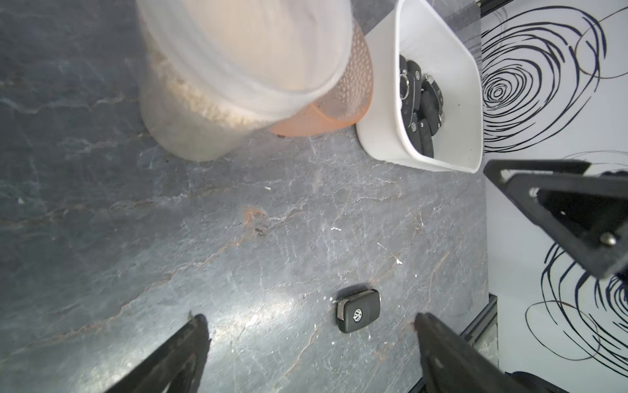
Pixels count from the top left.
**Question:** Robot self-check: advance 11 centimeters in gripper direction; still short of the storage box near (380, 129)?
**Answer:** Yes

**Question:** How much up-down offset separates the storage box near (380, 129) from the TCP's approach line in the tool frame? Measure in centimetres.
**Answer:** Up 4.5 centimeters

**Question:** Need the left-right offset of the storage box near (380, 129) wrt the fingertips. Measure in centimetres.
**Answer:** Right 7.1 centimeters

